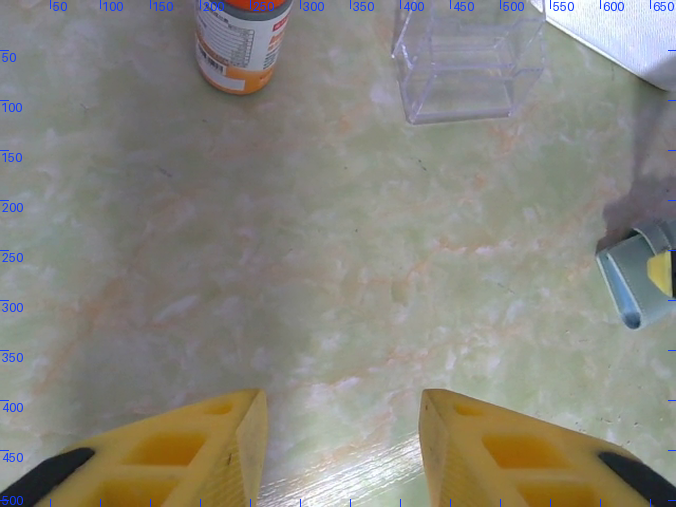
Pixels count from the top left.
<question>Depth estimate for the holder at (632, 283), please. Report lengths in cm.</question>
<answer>35.5</answer>
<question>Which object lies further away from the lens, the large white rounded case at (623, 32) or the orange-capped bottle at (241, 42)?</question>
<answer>large white rounded case</answer>
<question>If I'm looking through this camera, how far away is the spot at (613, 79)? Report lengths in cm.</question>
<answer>41.0</answer>
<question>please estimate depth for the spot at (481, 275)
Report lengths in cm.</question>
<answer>33.3</answer>
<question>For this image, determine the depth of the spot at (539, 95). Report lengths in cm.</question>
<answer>37.8</answer>
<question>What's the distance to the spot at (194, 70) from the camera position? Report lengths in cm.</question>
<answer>28.5</answer>
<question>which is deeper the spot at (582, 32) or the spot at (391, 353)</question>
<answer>spot at (582, 32)</answer>
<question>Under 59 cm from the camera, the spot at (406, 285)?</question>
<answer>yes</answer>
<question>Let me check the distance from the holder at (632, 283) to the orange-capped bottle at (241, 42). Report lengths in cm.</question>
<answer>36.2</answer>
